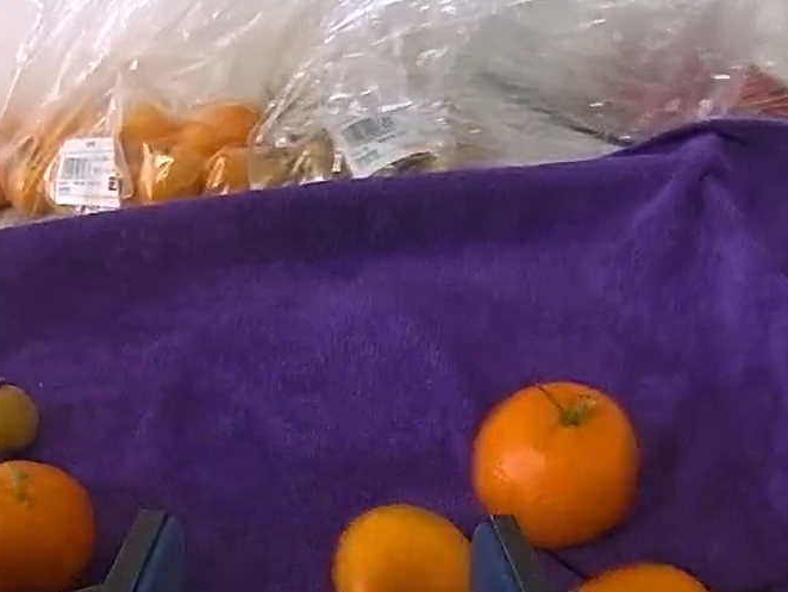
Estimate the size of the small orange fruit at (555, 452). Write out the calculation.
Physical size: about 4.1 cm
Edge pixels: (555, 382), (555, 548)
Size in pixels = 548 - 382 = 166 px
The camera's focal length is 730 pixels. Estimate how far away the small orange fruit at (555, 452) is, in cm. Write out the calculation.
Distance = focal length * physical size / size in pixels = 730 * 4.1 / 166 = 18.0 cm
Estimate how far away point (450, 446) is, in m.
0.214
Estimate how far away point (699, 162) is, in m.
0.247
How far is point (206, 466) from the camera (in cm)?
22.9
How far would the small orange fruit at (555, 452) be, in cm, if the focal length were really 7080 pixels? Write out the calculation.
Distance = focal length * physical size / size in pixels = 7080 * 4.1 / 166 = 174.9 cm
